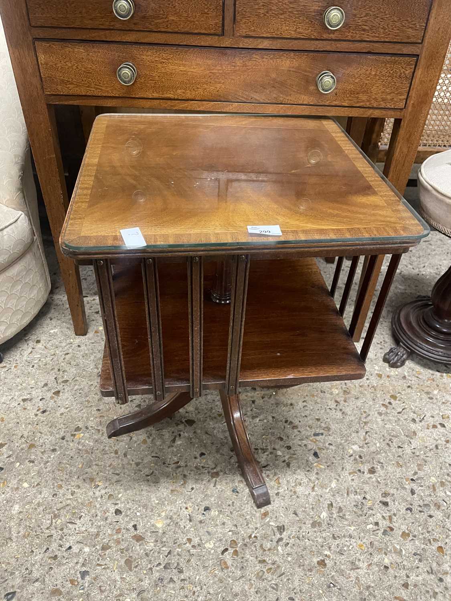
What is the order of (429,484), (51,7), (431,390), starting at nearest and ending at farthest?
1. (51,7)
2. (429,484)
3. (431,390)

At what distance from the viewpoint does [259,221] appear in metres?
0.75

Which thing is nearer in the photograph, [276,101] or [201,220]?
[201,220]

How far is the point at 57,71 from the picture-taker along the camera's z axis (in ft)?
3.43

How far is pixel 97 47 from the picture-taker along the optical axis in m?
1.02

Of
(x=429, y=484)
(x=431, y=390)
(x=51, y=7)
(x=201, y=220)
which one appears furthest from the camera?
(x=431, y=390)

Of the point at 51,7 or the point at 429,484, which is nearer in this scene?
the point at 51,7

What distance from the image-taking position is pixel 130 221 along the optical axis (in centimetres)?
74

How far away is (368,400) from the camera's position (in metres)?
1.36

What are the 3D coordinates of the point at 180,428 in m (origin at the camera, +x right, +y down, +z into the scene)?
(-0.12, 0.34, 1.26)

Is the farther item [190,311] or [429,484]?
[429,484]

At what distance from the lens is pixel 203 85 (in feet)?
3.51

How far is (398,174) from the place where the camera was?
1227 millimetres

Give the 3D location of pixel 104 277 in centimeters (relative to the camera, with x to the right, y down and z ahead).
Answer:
(-19, -4, 74)

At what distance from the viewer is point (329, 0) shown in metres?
0.98

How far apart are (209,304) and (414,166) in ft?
5.88

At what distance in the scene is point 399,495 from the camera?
3.72ft

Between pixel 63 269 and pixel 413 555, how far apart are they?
1.16m

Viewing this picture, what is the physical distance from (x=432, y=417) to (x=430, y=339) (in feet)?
0.84

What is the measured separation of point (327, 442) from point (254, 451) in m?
0.20

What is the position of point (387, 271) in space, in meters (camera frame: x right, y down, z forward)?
(0.30, -0.05, 0.88)

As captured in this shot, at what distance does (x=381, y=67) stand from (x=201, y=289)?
69 centimetres

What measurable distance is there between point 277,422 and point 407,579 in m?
0.46
